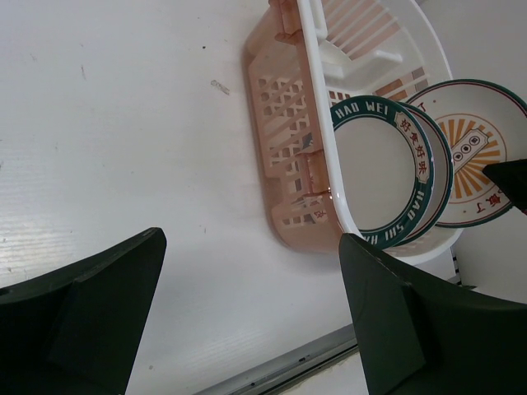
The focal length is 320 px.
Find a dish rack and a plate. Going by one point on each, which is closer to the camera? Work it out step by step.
Dish rack: pixel (317, 53), depth ≈ 33.6 cm
Plate: pixel (480, 115), depth ≈ 42.5 cm
Compare the depths: 33.6 < 42.5
Closer: dish rack
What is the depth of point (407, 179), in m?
0.369
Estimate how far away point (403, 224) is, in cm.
36.8
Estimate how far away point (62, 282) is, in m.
0.083
